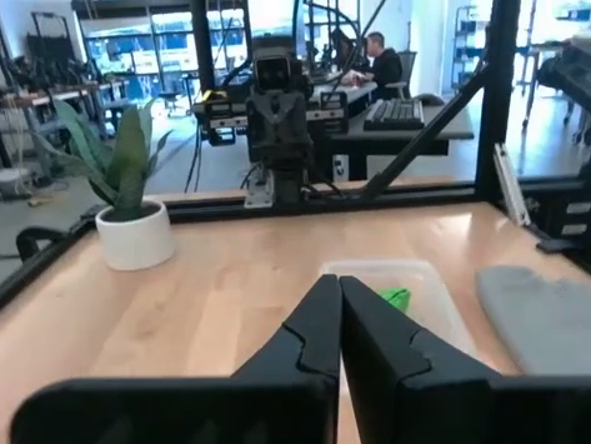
Q1. Which one's further back, the point at (20, 168) or the point at (190, 244)?
A1. point at (20, 168)

Q2. From the camera, how far is the point at (8, 313) in cm?
A2. 48.7

Q3. Kindly provide the distance between the point at (536, 428) and the point at (8, 313). Use cm.
A3. 58.8

Q4. Depth estimate for the point at (193, 360), please. Use cm.
A4. 38.8

Q5. Between the point at (532, 166) and the point at (74, 237), which is further from where the shot was taken?
A5. point at (532, 166)

Q6. How far is it from the point at (74, 237) over to the point at (532, 166) in cm?
A6. 327.9

